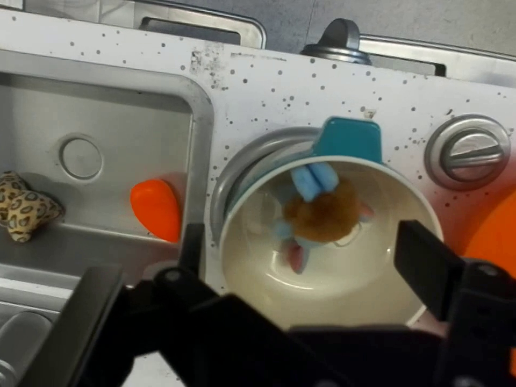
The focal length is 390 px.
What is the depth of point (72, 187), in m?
0.378
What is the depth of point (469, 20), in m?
0.737
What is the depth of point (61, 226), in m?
0.377
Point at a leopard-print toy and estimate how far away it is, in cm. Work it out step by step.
Pixel: (24, 208)
Opposite edges: (6, 227), (34, 191)
Span in pixels = sqrt((34 - 6)^2 + (227 - 191)^2) = 46 px
Real span: about 3.9 cm
Depth = focal length * real span / span in pixels = 390 * 3.9 / 46 = 33.1 cm
